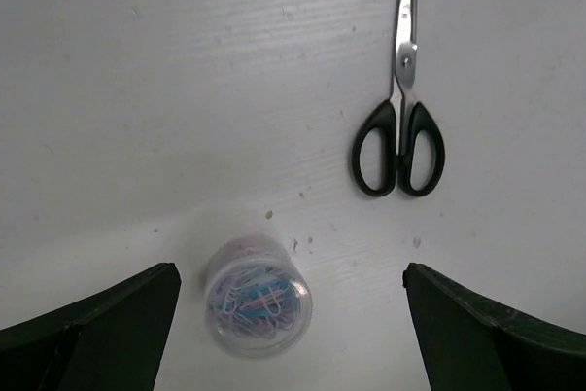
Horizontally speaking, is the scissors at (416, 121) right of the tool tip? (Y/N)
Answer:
Y
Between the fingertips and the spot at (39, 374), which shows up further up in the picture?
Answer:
the fingertips
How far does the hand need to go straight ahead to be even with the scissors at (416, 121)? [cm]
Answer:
12.9 centimeters
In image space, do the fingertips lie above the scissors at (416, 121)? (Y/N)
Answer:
N
